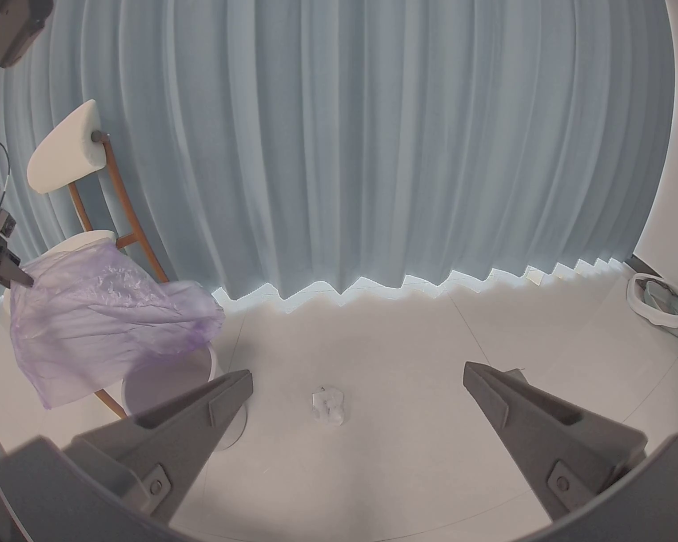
* **depth of the surface at (285, 303):** 87.9 centimeters
* **the surface at (392, 54) depth estimate:** 44.4 centimeters
* **the surface at (412, 443) z-depth:** 45.0 centimeters
* **measured distance the surface at (392, 54) to the surface at (412, 451):** 98.5 centimeters
* **the surface at (327, 389) camera distance:** 59.3 centimeters
* **the surface at (379, 432) range from camera:** 48.5 centimeters
* **spatial distance the surface at (327, 389) to the surface at (285, 303):** 38.6 centimeters
* **the surface at (217, 151) distance to camera:** 58.8 centimeters
